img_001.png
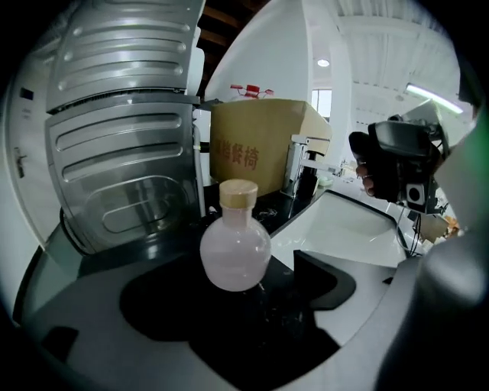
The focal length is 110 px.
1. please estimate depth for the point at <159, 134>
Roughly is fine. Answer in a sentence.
Measured from the camera, the point at <159, 134> is 28 cm away.
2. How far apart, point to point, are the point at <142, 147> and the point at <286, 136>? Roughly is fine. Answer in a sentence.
The estimated distance from the point at <286, 136> to the point at <142, 147> is 44 cm.
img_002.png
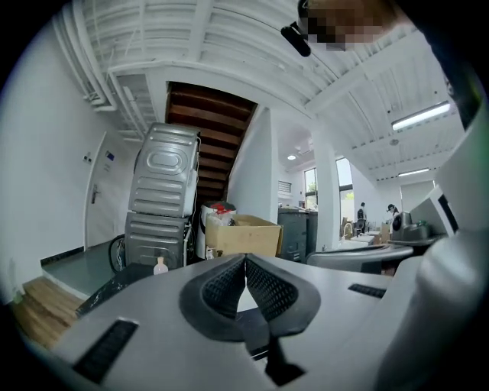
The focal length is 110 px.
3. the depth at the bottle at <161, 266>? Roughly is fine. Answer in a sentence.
Seen from the camera, the bottle at <161, 266> lies at a depth of 45 cm.
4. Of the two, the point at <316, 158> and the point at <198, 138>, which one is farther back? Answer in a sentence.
Between the point at <316, 158> and the point at <198, 138>, the greater distance from the camera belongs to the point at <316, 158>.
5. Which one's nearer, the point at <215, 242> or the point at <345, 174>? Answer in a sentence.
Of the point at <215, 242> and the point at <345, 174>, the lower depth value goes to the point at <215, 242>.
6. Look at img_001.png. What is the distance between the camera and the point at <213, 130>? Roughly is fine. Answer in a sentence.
The camera is separated from the point at <213, 130> by 60 cm.
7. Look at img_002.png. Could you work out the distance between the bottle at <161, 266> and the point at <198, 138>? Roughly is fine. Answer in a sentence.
The bottle at <161, 266> and the point at <198, 138> are 109 cm apart.
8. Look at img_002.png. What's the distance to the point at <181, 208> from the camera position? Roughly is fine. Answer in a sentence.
The distance from the camera to the point at <181, 208> comes out to 86 cm.
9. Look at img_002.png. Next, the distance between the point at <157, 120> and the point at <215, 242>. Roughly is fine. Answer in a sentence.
From the point at <157, 120> to the point at <215, 242> it is 217 cm.
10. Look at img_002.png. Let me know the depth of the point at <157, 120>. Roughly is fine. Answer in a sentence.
In camera coordinates, the point at <157, 120> has a depth of 146 cm.
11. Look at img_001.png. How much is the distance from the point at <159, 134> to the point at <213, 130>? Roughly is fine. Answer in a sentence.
Measured point to point, the point at <159, 134> and the point at <213, 130> are 38 cm apart.
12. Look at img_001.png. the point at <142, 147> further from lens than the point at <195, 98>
No.
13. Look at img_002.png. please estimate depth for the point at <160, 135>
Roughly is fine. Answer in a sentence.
In camera coordinates, the point at <160, 135> has a depth of 82 cm.
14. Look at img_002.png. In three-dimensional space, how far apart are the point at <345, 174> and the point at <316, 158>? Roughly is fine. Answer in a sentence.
From the point at <345, 174> to the point at <316, 158> it is 515 cm.
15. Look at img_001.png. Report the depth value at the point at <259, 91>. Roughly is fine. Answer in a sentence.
Looking through the camera, the point at <259, 91> is about 43 cm away.
